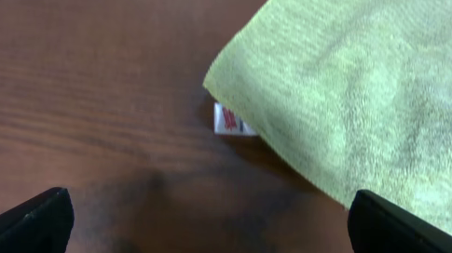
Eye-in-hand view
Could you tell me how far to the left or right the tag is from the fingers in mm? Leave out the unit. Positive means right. 15
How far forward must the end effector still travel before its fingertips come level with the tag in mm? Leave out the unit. 103
